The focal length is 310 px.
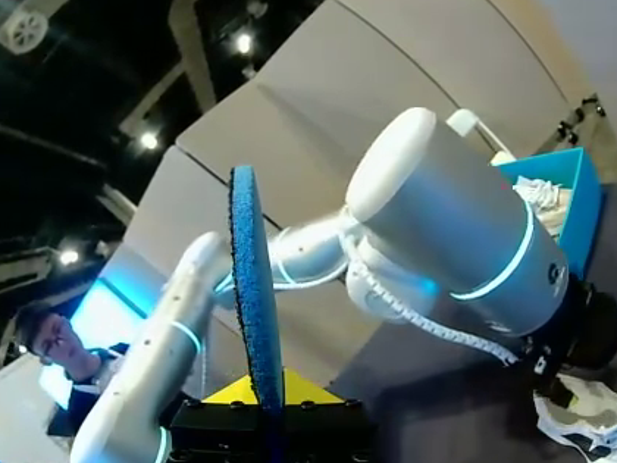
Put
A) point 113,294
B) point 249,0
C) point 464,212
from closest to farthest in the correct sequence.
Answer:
point 464,212 → point 113,294 → point 249,0

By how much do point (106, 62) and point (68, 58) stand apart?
2.167 feet

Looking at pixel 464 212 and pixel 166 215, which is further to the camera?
pixel 166 215

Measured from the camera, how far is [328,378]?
200.1cm

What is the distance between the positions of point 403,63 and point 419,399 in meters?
1.939

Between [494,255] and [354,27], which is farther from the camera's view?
[354,27]

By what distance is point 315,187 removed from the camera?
1.799m

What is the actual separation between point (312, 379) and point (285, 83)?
201.8cm

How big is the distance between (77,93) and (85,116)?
547mm

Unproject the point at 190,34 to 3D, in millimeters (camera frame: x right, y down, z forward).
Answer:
(-1811, -3291, 4064)

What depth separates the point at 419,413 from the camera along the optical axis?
0.574m

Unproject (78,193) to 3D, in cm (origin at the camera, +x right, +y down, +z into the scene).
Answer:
(-422.7, -81.5, 457.8)

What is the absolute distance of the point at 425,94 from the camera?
1840 millimetres

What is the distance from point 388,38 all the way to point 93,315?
2607 mm

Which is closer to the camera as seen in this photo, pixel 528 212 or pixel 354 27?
pixel 528 212

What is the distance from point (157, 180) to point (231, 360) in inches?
49.09

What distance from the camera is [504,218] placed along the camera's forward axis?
0.566 feet

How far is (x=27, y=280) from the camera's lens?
4270 millimetres

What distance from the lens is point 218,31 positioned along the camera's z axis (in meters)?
4.314

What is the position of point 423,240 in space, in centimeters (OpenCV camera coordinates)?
(7.2, 0.5, 18.5)

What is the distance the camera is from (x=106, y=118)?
4103 mm

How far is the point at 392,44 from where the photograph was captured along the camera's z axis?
1.739 meters

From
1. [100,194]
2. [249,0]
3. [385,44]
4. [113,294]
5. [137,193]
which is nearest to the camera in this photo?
[113,294]
